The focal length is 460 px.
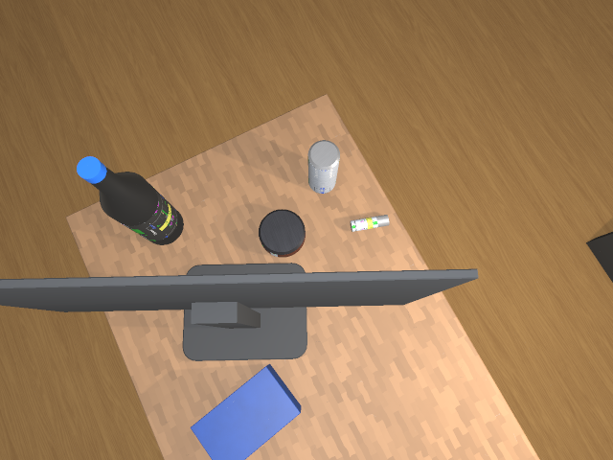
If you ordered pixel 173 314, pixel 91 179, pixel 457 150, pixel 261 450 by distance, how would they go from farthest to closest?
pixel 457 150 → pixel 173 314 → pixel 261 450 → pixel 91 179

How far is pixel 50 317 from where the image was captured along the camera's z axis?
1.66m

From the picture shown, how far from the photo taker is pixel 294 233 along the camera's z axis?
823 mm

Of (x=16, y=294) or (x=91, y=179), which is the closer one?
(x=16, y=294)

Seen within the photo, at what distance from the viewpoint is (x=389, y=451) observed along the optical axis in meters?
0.77

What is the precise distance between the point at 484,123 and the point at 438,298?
1.23 metres

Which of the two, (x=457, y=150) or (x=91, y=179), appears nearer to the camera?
(x=91, y=179)

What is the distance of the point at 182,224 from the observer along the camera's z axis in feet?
2.81

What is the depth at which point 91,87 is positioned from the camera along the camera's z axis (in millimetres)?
1876

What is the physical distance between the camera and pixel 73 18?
6.406 feet

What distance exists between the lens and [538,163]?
1.79 meters

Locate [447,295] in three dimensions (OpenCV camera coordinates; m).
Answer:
(0.516, 0.240, 1.671)

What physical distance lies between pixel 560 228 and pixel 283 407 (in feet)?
4.75

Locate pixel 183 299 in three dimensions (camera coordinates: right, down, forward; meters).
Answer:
(-0.141, 0.080, 0.525)

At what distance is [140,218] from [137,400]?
1.14m

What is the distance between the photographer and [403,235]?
33.72 inches

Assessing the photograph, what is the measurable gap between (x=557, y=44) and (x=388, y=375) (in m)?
1.76

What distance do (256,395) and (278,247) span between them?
0.820ft

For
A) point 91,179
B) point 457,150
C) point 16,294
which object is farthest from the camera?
point 457,150

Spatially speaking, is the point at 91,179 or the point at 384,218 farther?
the point at 384,218

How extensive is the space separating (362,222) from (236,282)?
1.596ft

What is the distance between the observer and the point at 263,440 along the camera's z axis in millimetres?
706

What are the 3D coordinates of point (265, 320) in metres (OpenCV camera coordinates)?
(-0.072, 0.161, 0.812)
